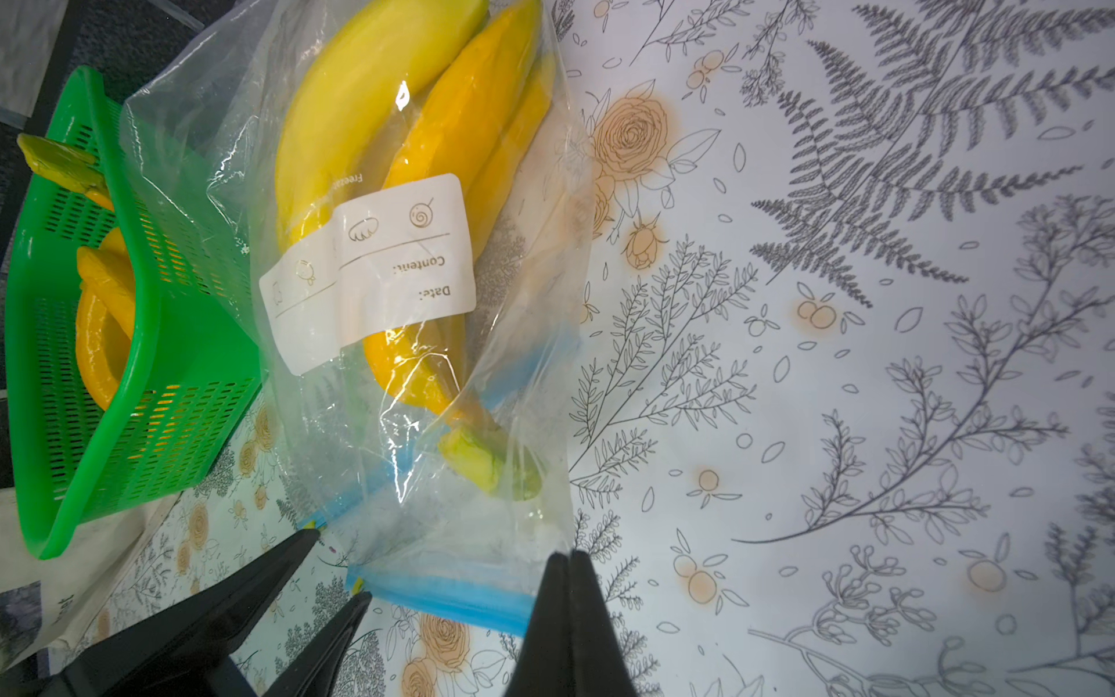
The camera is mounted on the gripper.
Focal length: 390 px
Turning the camera which way, left or right, would succeed in moving the white label at (381, 272) toward the centre of the frame?
Answer:
left
Of two statements, 'the white label at (381, 272) is left of the centre' and 'the white label at (381, 272) is right of the centre', which is true, the second or the first?
Answer:
the first
